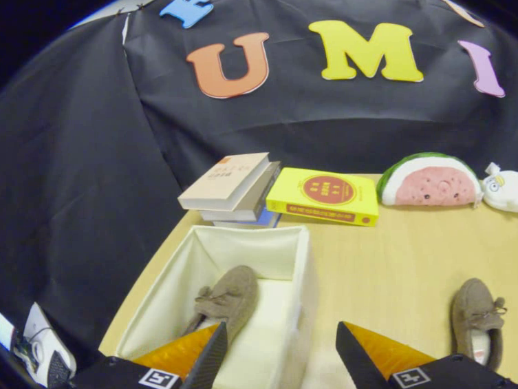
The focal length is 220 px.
Q1. I'm wondering how far the cream fabric storage box at pixel x=300, y=300 is from the table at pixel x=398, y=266. (Unit: metres)
A1. 0.265

Q2. For this image, determine the depth of the watermelon-slice plush. (Unit: metres)
A2. 0.462

Q3. Estimate, in the real 3D scene, the distance from the watermelon-slice plush at pixel x=428, y=180 to the yellow book at pixel x=324, y=195. (Unit: metres)
A3. 0.275

Q4. How long is the yellow book physically, in metres?
A4. 0.264

